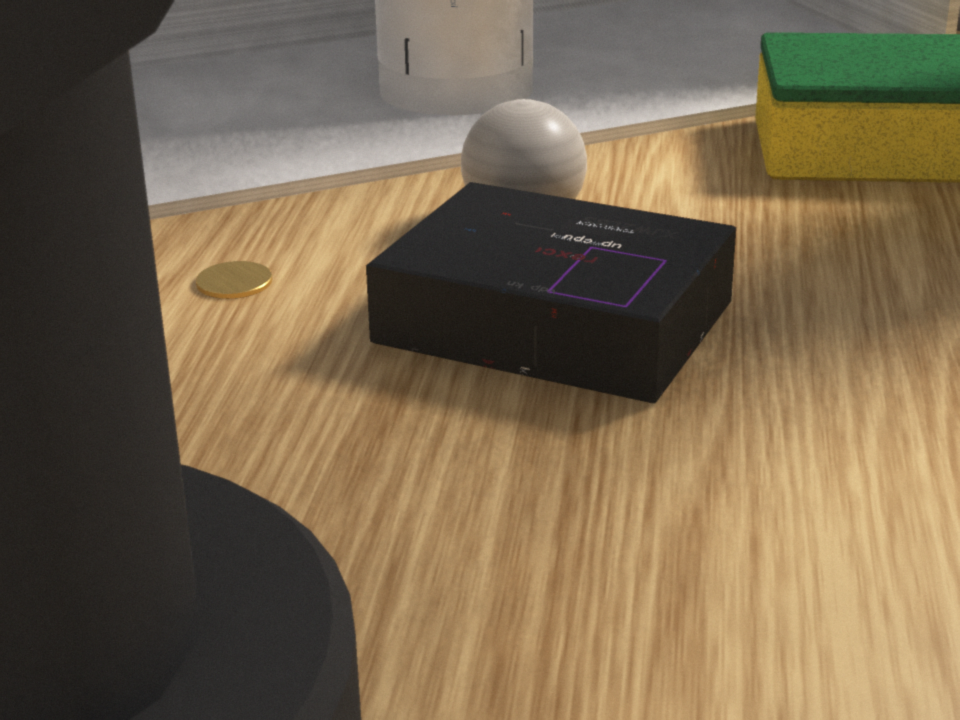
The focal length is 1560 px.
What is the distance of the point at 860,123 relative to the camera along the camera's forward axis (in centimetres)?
55.4

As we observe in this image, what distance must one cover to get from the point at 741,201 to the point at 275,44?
25.0cm

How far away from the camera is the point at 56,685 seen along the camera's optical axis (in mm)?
252

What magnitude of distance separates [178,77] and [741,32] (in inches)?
9.98

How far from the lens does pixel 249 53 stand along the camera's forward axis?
694 millimetres

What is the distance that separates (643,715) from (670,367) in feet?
0.448

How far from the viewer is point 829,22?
0.722m

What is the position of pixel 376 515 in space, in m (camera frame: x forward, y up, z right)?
(0.382, -0.038, -0.025)

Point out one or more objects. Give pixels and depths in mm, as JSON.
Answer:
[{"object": "coin", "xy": [234, 279], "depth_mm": 497}]

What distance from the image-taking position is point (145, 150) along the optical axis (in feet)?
1.935

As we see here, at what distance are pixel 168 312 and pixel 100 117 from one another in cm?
25.7

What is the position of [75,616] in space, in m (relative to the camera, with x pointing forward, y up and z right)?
(0.250, -0.041, -0.065)

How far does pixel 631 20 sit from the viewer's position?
0.730m

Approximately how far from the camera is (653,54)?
0.684 metres

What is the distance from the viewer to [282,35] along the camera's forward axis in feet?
2.288

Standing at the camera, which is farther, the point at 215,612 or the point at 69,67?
the point at 215,612

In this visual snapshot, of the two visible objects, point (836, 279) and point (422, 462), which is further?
point (836, 279)

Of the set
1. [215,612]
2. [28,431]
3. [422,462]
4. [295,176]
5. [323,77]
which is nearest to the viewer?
[28,431]
